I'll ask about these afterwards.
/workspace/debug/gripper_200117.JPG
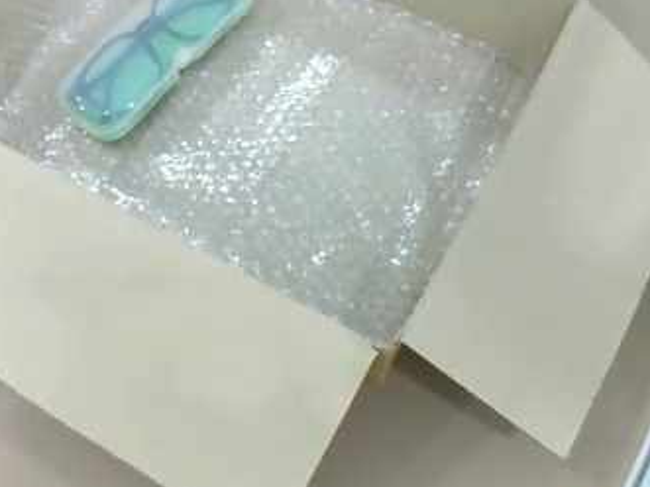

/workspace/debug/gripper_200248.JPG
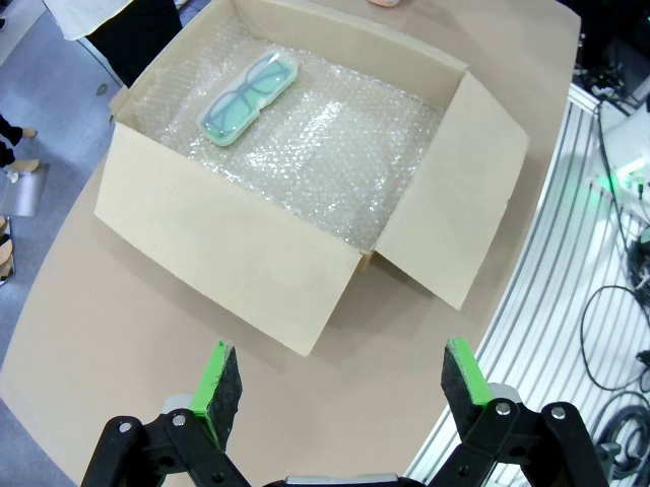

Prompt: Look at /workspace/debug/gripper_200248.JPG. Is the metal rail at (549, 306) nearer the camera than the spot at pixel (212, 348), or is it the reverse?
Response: The spot at pixel (212, 348) sits closer.

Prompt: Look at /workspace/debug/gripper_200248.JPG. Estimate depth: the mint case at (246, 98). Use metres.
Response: The camera is 0.459 m from the mint case at (246, 98).

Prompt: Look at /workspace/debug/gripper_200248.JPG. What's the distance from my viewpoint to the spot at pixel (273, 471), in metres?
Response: 0.386 m from the camera.

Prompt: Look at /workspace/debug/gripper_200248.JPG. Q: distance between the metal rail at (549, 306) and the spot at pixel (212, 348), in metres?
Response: Estimated: 0.545 m.

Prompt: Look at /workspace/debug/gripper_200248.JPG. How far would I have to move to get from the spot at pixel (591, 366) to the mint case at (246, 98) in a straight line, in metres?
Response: I get 0.725 m.

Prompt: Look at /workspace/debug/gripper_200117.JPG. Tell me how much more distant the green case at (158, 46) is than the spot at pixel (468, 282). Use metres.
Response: About 0.141 m.

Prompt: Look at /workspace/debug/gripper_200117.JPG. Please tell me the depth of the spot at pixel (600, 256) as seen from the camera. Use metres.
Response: I'd say 0.377 m.

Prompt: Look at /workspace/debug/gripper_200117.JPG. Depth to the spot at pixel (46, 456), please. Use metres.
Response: Somewhere near 0.417 m.

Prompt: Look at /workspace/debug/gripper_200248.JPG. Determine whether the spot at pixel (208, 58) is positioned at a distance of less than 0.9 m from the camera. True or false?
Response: true

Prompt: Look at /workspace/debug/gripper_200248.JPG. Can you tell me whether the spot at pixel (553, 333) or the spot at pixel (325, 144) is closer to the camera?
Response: Pretty sure it's the spot at pixel (325, 144).

